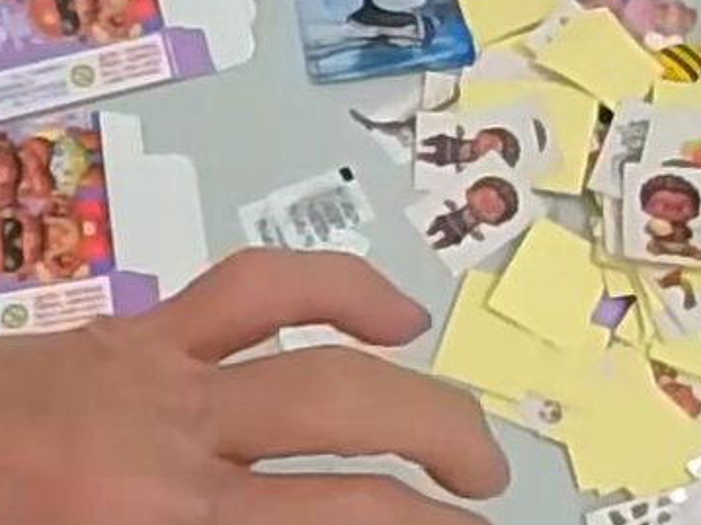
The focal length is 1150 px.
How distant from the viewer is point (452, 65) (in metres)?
0.43

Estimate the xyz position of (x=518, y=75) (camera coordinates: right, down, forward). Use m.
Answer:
(0.061, -0.068, 0.417)

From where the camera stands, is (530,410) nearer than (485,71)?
Yes

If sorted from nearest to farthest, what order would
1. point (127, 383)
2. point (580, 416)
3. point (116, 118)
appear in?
point (127, 383) → point (580, 416) → point (116, 118)

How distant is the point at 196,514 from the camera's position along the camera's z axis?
19.2 cm

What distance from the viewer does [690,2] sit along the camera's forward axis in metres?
0.44

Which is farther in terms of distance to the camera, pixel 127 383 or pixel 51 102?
pixel 51 102

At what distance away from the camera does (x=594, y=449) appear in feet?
1.19

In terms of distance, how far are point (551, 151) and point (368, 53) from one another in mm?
79

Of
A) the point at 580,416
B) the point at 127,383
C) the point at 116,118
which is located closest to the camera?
the point at 127,383

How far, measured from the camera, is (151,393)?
20.4cm

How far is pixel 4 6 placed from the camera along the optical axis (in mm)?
410

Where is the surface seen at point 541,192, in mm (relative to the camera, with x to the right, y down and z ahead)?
(66, -25, 400)

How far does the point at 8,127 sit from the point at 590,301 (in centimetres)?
21.1

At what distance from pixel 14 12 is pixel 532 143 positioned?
0.19 m

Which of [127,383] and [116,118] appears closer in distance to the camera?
[127,383]

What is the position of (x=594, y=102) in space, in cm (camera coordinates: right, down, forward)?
(8.7, -5.7, 40.9)

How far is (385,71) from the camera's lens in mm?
424

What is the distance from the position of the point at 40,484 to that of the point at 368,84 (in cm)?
25.6

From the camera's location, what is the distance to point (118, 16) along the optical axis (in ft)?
1.37

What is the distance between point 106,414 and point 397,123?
0.770ft

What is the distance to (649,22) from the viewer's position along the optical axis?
1.419ft

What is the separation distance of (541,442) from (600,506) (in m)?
0.03
